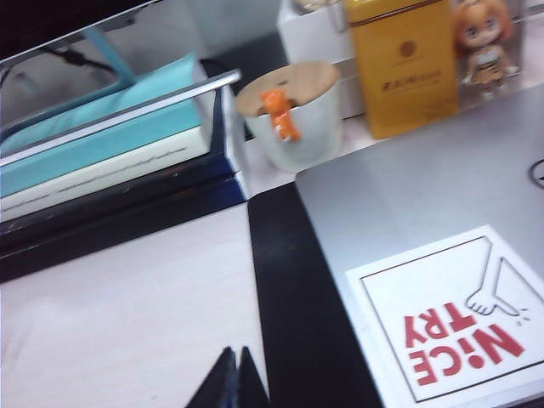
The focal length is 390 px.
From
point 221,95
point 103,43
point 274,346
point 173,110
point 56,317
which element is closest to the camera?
point 274,346

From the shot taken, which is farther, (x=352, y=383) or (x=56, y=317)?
(x=56, y=317)

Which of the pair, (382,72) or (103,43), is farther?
(103,43)

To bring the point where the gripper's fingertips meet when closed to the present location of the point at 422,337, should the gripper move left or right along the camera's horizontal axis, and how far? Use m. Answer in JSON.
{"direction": "right", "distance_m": 0.083}

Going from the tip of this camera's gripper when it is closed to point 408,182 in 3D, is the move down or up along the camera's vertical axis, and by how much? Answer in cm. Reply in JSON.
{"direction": "up", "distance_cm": 5.3}

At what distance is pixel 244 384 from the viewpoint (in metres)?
0.08

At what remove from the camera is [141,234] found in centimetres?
38.5

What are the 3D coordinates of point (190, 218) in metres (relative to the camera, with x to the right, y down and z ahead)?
(-0.085, 0.016, 0.382)

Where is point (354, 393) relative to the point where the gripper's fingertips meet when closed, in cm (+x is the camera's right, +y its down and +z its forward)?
(4.9, 6.0, 10.2)

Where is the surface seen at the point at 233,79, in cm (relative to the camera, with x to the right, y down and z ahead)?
(-4.2, -12.0, 37.7)

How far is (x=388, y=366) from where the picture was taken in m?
0.19

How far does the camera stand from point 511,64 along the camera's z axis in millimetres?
364

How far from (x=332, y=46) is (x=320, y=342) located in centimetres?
29.3

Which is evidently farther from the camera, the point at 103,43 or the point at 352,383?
the point at 103,43

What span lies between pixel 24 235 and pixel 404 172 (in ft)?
1.19

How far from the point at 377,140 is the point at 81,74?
15.42 inches

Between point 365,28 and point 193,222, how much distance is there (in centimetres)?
23.5

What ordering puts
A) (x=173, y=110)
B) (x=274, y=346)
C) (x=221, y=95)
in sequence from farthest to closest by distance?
1. (x=221, y=95)
2. (x=173, y=110)
3. (x=274, y=346)

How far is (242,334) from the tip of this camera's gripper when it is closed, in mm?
168

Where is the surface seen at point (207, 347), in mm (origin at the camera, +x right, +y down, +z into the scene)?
(-46, 96, 257)

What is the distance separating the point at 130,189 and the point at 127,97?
0.12 metres

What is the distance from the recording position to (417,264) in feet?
0.76

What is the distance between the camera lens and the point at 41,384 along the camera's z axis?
10.86 inches

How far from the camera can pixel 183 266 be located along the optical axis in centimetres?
33.1

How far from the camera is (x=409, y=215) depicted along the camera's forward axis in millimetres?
266

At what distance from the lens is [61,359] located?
0.946 ft

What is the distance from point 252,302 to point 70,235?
21.7cm
